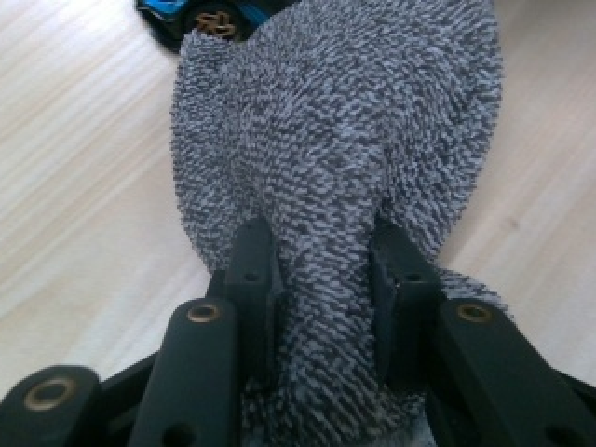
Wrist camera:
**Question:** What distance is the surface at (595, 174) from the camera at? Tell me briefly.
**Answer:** Close to 5.9 inches.

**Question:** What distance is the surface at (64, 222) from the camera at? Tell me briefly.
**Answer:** Close to 5.7 inches.

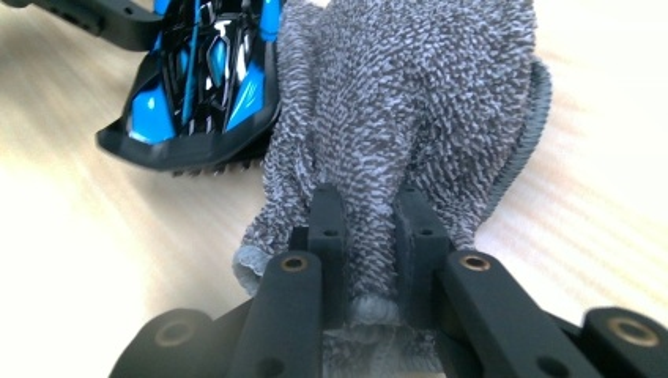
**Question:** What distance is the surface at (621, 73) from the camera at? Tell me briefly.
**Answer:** Close to 5.5 inches.

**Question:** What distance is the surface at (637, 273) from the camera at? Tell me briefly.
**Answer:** Close to 4.4 inches.

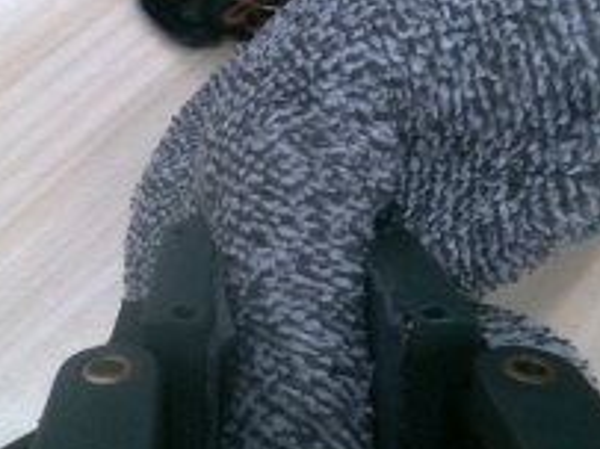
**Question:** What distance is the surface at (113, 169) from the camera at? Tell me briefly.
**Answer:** Close to 5.6 inches.

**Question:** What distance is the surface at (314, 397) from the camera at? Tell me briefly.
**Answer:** Close to 2.8 inches.

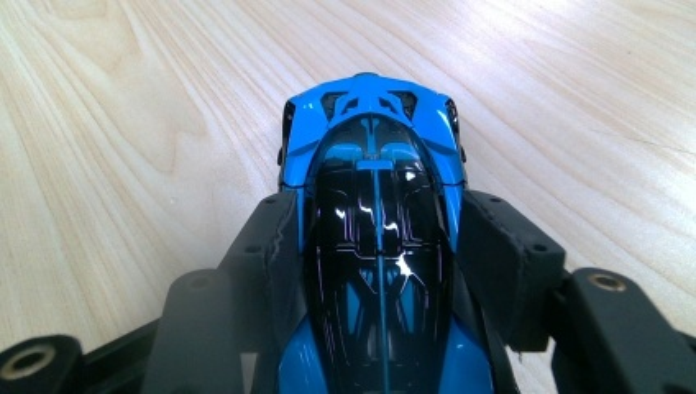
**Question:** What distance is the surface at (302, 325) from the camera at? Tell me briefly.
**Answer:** Close to 3.3 inches.

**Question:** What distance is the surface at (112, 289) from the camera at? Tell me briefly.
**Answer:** Close to 5.1 inches.

